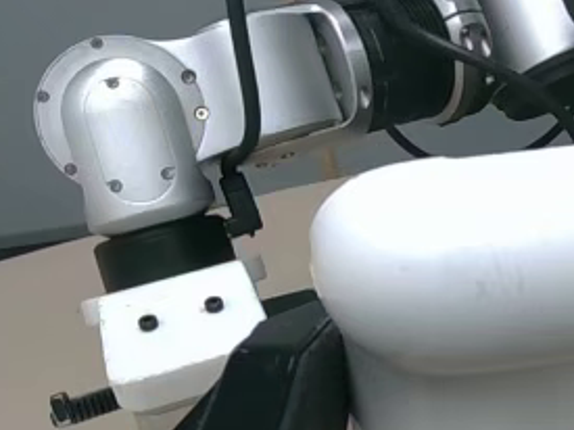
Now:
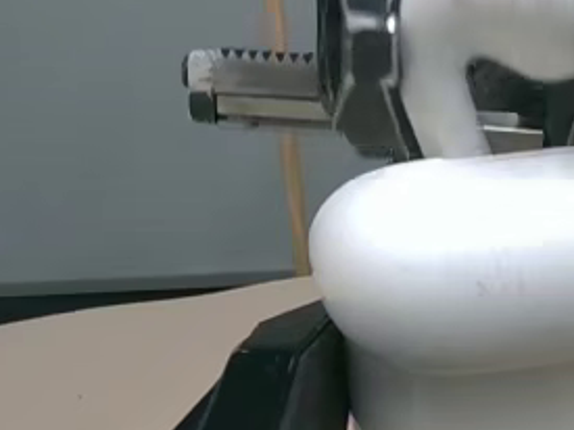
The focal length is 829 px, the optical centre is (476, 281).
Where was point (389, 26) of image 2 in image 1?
moved
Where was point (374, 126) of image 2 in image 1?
on the gripper
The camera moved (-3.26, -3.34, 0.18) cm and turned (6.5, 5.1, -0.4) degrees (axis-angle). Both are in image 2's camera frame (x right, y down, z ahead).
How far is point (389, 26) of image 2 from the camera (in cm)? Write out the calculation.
Same point in image 1: it moved, so can't triangulate
Estimated depth ≈ 7.9 cm
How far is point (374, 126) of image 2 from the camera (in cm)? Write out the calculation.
Same point in image 1: it moves with the camera, so can't triangulate
Estimated depth ≈ 8.7 cm
